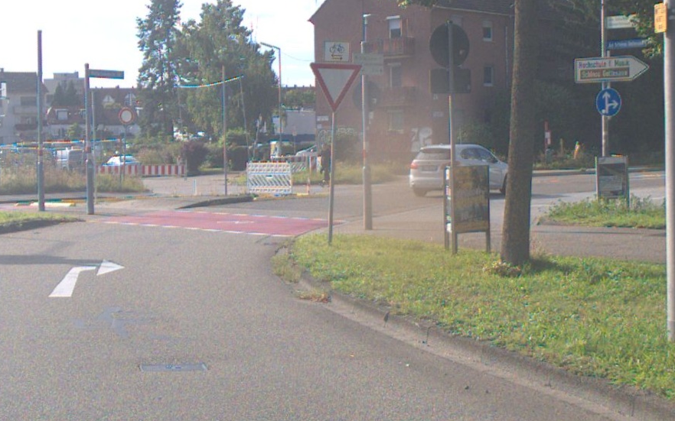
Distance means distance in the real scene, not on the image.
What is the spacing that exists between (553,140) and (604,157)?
573 centimetres

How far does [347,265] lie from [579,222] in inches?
392

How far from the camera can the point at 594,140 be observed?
3019 inches

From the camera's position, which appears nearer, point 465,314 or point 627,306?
point 465,314

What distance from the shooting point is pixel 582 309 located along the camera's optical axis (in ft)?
36.9

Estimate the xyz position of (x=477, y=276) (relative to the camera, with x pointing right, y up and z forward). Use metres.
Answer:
(1.55, -0.70, 14.00)

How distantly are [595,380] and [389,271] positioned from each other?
6.82m

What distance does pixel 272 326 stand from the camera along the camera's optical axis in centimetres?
1111

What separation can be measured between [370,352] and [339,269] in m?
5.02

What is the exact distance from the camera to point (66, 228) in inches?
990

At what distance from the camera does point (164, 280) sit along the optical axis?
596 inches

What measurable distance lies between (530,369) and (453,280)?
5029 mm

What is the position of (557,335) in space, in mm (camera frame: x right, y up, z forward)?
(1609, -868, 9253)

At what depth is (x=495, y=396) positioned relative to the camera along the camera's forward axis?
795cm

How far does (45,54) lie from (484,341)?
992 inches

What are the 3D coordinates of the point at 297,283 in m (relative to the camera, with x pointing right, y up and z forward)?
(-0.48, -0.84, 14.88)

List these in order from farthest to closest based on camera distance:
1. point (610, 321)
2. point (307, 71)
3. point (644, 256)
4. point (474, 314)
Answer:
point (307, 71) > point (644, 256) > point (474, 314) > point (610, 321)

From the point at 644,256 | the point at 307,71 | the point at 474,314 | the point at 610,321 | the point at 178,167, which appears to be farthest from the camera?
the point at 178,167

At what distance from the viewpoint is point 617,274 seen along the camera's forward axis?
44.5 ft

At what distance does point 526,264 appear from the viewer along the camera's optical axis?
1430 cm

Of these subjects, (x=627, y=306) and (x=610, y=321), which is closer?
(x=610, y=321)

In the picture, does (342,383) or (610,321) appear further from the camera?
(610,321)

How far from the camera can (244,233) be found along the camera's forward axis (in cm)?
2367
